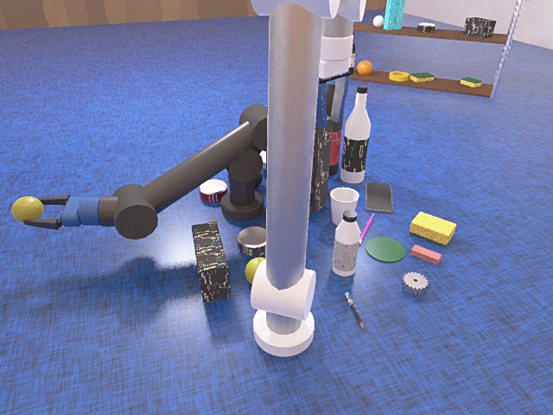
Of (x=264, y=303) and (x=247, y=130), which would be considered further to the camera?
(x=247, y=130)

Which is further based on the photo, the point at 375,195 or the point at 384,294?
the point at 375,195

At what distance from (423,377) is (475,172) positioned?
864 mm

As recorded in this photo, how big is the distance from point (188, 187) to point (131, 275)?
24.5 centimetres

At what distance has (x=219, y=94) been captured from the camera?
2044mm

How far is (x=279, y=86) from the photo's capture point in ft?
1.753

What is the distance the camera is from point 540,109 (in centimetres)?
186.1

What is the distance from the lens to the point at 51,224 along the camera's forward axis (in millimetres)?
893

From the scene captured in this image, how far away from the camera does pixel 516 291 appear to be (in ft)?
2.937

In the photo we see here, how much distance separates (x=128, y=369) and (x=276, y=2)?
0.654m

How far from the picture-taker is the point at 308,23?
495 millimetres

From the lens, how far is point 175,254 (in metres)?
1.003

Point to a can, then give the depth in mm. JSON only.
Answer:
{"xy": [212, 190], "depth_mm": 1191}

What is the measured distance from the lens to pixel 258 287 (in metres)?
0.705

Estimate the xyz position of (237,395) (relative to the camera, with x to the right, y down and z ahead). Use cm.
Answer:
(-6.7, 32.3, 69.2)

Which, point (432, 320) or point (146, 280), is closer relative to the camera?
point (432, 320)

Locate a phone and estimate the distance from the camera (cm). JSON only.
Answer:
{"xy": [378, 197], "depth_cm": 120.9}

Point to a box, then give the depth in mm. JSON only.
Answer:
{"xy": [211, 262], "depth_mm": 843}

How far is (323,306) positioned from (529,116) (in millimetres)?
1511

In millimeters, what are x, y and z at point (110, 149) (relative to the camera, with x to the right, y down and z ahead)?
(-623, -219, 1511)

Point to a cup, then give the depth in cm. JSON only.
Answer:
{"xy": [342, 206], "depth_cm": 105.6}
